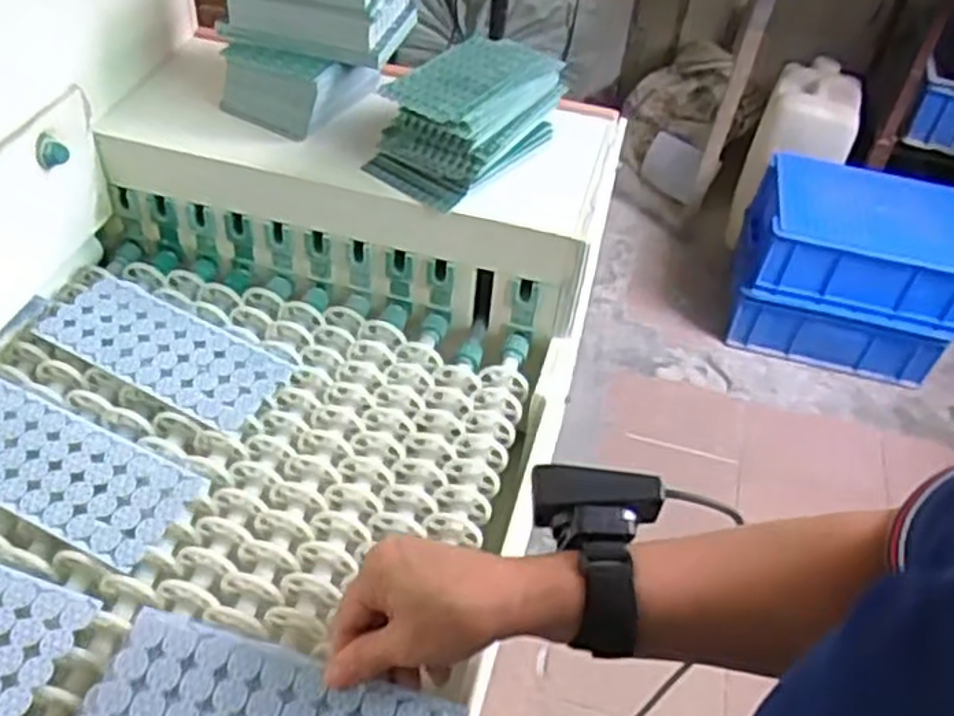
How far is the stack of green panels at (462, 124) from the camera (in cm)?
69.7
